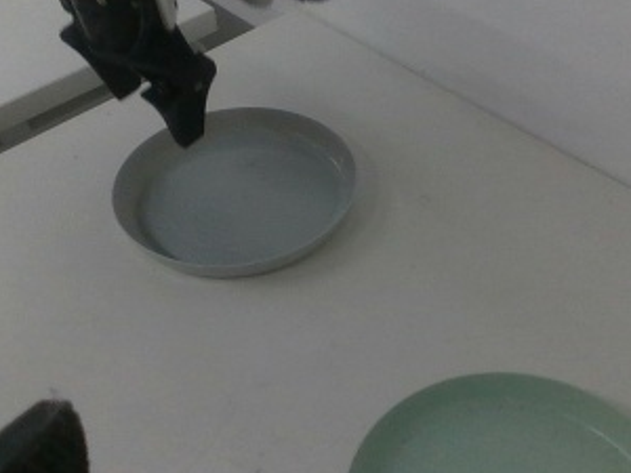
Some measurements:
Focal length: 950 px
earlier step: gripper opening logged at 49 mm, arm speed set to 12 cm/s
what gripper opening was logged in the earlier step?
the gripper opening was logged at 49 mm.

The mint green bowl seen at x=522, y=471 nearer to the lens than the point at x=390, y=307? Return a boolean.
True

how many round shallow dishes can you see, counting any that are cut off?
two dishes

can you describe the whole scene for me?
a grey, round, shallow dish sits on a pale surface, with a black gripper at its rim in the upper left. part of a green dish shows at the bottom right, and another dark piece pokes in at the bottom left. the picture is dim and a bit blurry.

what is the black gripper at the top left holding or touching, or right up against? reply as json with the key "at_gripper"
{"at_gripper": "rim of the grey shallow dish"}

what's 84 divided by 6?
it's 14

